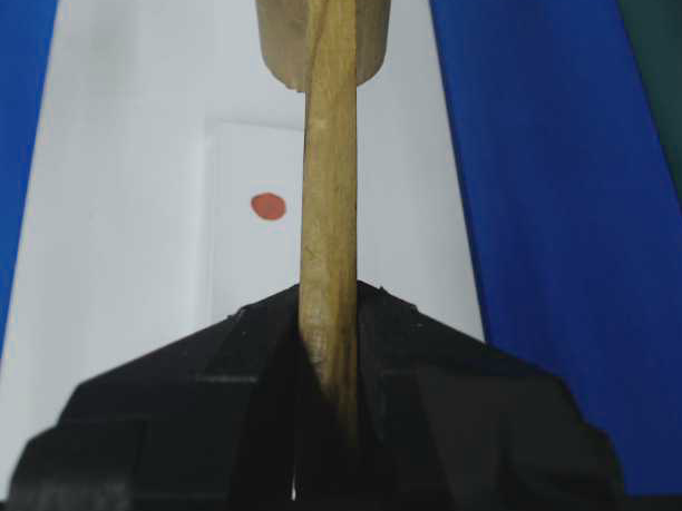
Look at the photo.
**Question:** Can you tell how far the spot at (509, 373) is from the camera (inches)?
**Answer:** 3.7 inches.

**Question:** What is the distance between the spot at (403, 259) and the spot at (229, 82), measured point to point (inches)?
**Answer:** 5.8 inches.

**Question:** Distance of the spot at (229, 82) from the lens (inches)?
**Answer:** 16.8 inches.

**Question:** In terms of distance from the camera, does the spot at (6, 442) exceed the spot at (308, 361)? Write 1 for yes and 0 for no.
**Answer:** 1

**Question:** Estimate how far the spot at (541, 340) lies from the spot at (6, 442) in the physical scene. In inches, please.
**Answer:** 10.6 inches.

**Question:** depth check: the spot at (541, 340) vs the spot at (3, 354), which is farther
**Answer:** The spot at (541, 340).

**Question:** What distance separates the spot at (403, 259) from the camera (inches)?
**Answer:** 15.6 inches.

